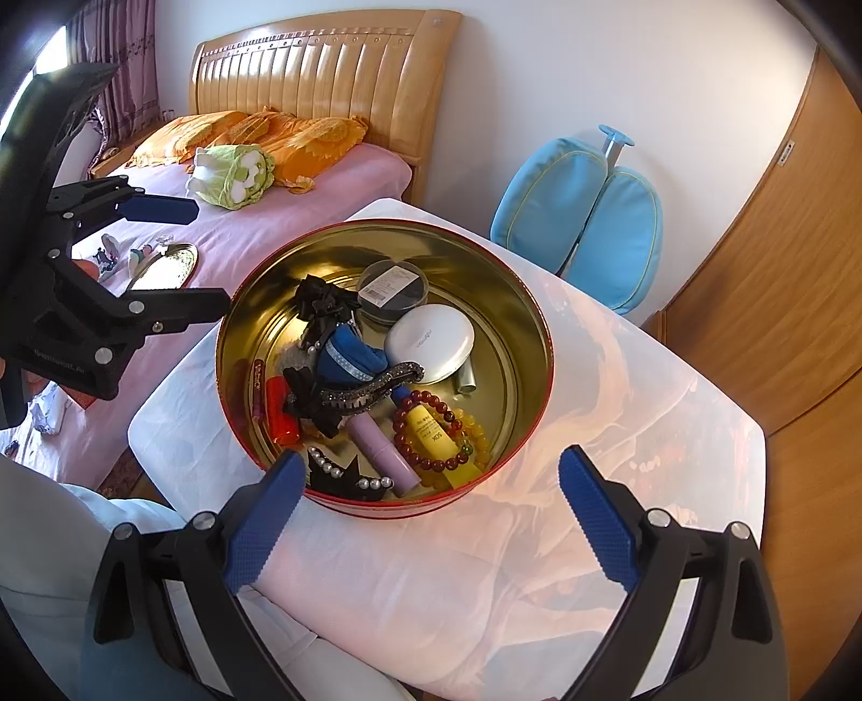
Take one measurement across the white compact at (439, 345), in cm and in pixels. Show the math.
Real size ~ 7.5 cm
Edge pixels: (398, 320), (465, 362)
Size in the image = sqrt((465 - 398)**2 + (362 - 320)**2) = 79 px
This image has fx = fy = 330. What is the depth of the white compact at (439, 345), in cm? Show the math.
Distance from the camera = focal length * real size / size in the image = 330 * 7.5 / 79 = 31.3 cm
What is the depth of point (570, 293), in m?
0.422
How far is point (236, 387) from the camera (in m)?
0.240
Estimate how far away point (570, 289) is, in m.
0.426
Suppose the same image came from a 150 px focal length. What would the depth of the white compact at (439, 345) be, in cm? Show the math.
Distance from the camera = focal length * real size / size in the image = 150 * 7.5 / 79 = 14.2 cm
